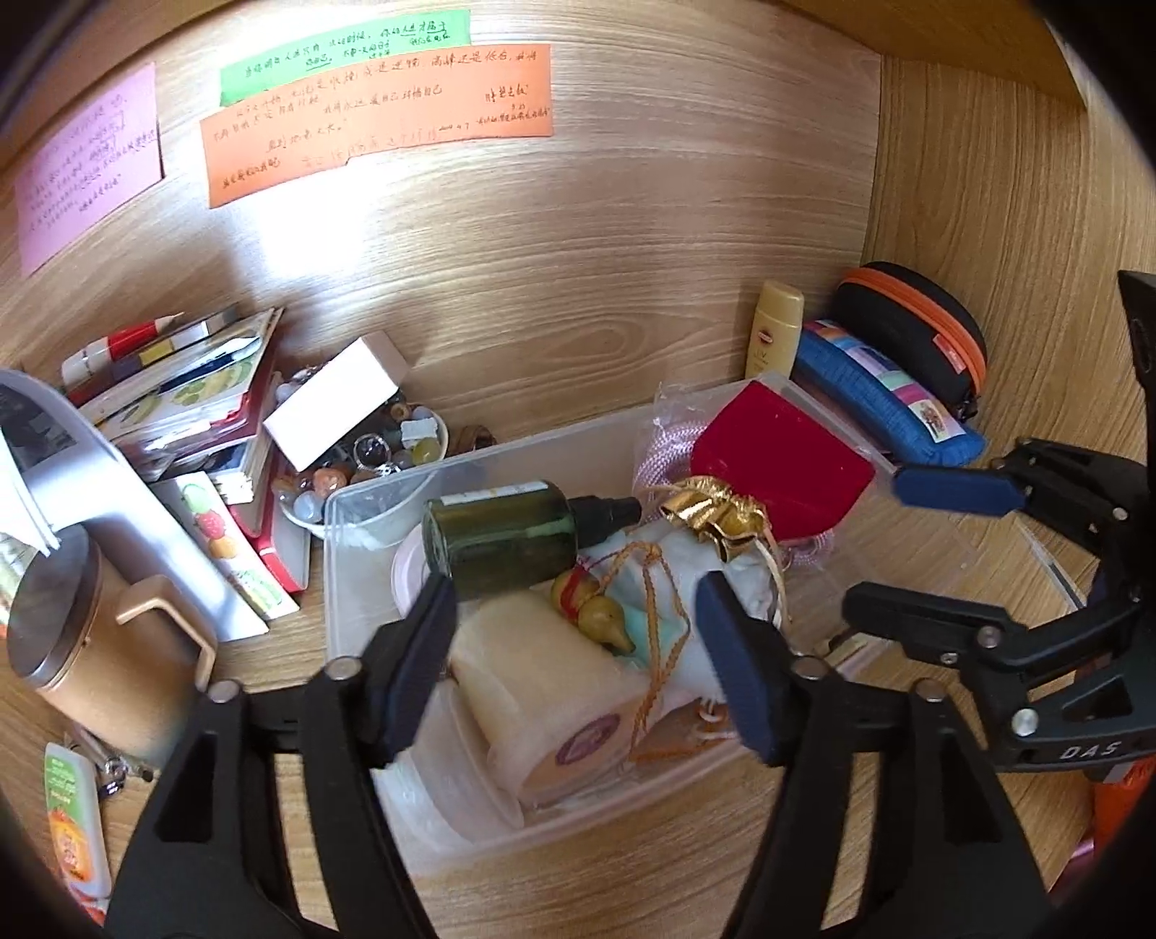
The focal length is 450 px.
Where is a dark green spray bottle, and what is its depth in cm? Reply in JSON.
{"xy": [506, 534], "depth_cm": 15.7}
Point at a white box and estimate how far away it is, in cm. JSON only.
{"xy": [333, 412], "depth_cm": 19.5}
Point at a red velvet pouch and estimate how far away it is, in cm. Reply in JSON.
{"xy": [779, 462], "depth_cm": 18.0}
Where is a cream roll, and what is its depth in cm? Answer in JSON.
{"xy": [534, 678], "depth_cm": 13.0}
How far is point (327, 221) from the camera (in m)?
0.195
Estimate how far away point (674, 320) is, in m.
0.327
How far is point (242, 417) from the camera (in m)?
0.155
